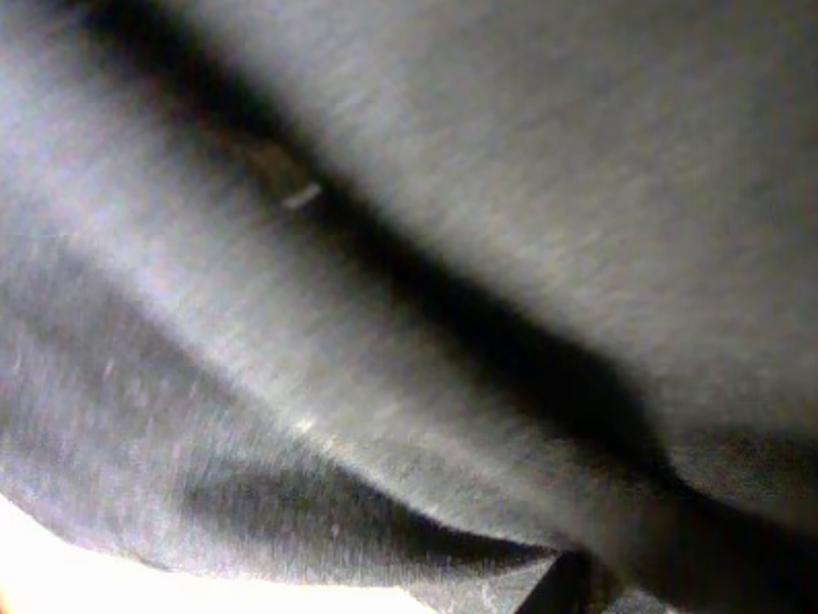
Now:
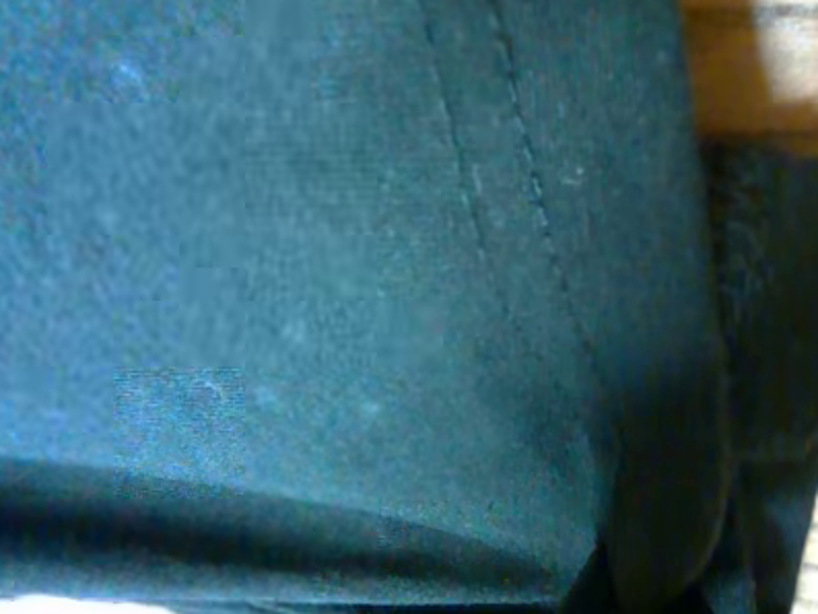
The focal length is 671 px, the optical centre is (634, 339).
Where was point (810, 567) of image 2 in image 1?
out of view
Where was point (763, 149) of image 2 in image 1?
moved
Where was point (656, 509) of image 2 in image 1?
moved
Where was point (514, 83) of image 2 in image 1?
moved
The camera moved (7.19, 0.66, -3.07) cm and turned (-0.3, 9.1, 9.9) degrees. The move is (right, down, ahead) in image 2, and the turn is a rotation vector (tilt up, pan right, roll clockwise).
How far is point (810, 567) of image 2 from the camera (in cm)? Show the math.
Same point in image 1: out of view, so can't triangulate
Estimated depth ≈ 11.0 cm
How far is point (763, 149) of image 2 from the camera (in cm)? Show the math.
Same point in image 1: it moved, so can't triangulate
Estimated depth ≈ 7.7 cm
